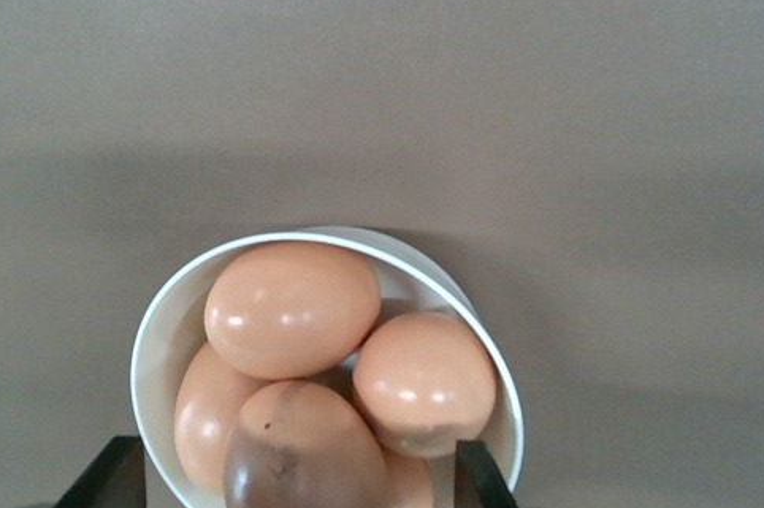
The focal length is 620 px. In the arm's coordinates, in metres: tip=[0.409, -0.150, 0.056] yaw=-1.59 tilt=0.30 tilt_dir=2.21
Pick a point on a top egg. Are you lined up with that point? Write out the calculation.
Top egg: at (306, 489)
Where the gripper would land: (304, 459)
Error right in the image ≈ 0.005 m
Error up in the image ≈ 0.002 m
Image right, in the arm's axes = (cos(yaw), sin(yaw)) = (cos(-1.59), sin(-1.59)) = (-0.019, -1.000)
Image up, in the arm's axes = (-sin(yaw), cos(yaw)) = (1.000, -0.019)
Move = error right × image right + error up × image up = 0.005 × (-0.019, -1.000) + 0.002 × (1.000, -0.019) = (0.002, -0.005) m
New position = tip + move = (0.409, -0.150) + (0.002, -0.005) = (0.411, -0.155) m
Distance to move = √(0.002² + (-0.005)²) = 0.005 m
Lined up (within 0.02 m)? 0.005 < 0.02, so yes
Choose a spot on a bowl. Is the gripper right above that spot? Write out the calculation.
Bowl: at (159, 331)
Where the gripper would land: (304, 459)
Error right in the image ≈ -0.055 m
Error up in the image ≈ 0.020 m
Image right, in the arm's axes = (cos(yaw), sin(yaw)) = (cos(-1.59), sin(-1.59)) = (-0.019, -1.000)
Image up, in the arm's axes = (-sin(yaw), cos(yaw)) = (1.000, -0.019)
Move = error right × image right + error up × image up = -0.055 × (-0.019, -1.000) + 0.020 × (1.000, -0.019) = (0.021, 0.055) m
New position = tip + move = (0.409, -0.150) + (0.021, 0.055) = (0.430, -0.095) m
Distance to move = √(0.021² + 0.055²) = 0.059 m
Lined up (within 0.02 m)? 0.059 ≥ 0.02, so no
